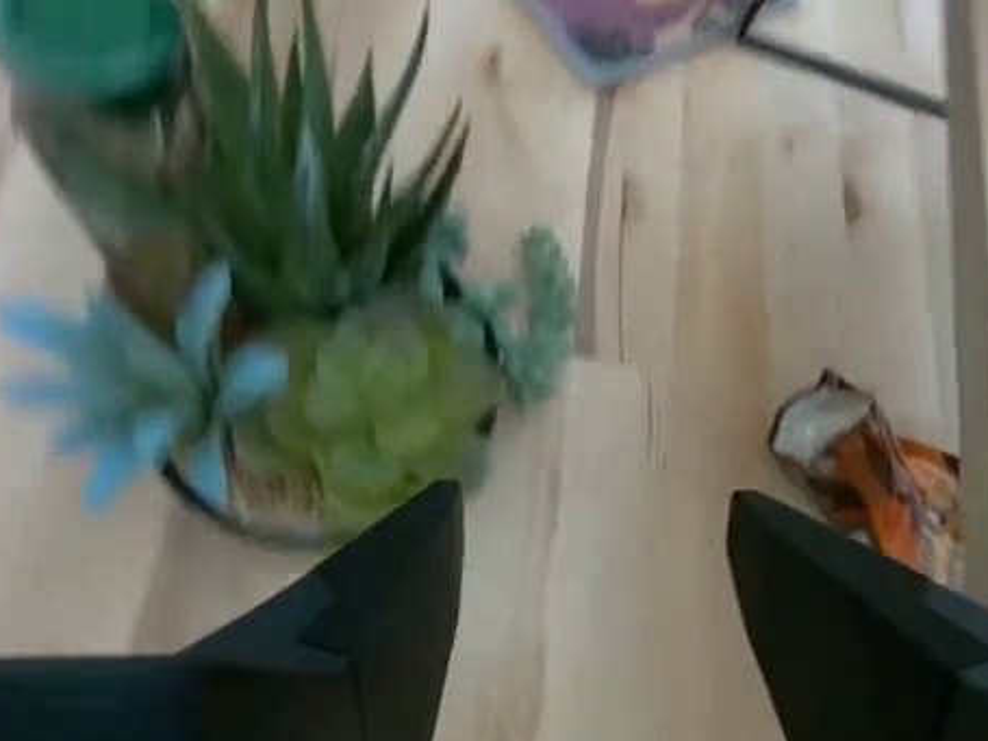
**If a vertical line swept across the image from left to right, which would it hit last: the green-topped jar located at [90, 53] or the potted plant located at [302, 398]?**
The potted plant.

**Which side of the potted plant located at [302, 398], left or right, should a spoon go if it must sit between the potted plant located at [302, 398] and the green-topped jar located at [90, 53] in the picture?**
Left.

